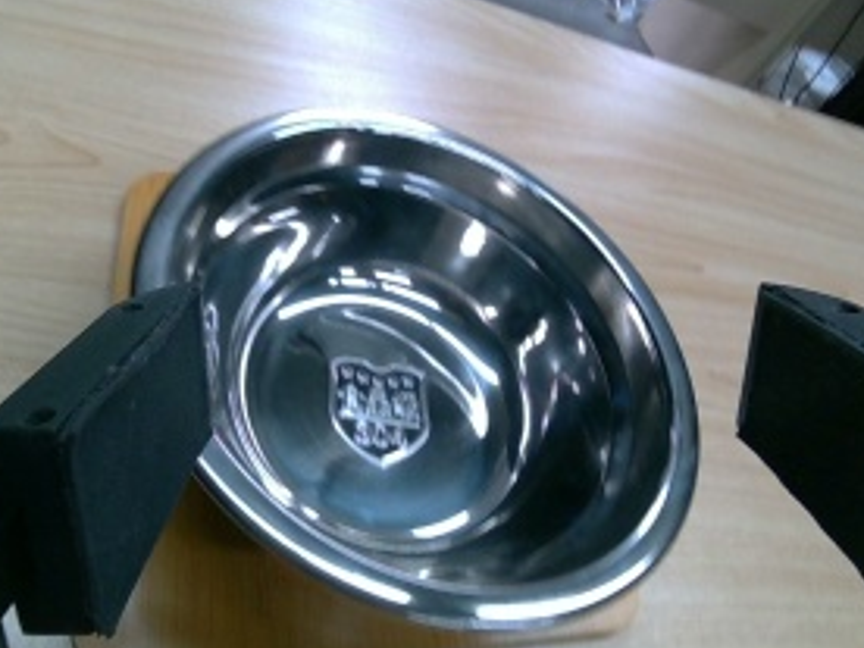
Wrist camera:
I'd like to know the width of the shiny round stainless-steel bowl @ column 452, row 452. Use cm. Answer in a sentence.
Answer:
The shiny round stainless-steel bowl @ column 452, row 452 is roughly 12.4 cm across.
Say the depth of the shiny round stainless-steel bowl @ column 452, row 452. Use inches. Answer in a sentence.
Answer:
Measured from the camera, the shiny round stainless-steel bowl @ column 452, row 452 is 7.4 in away.
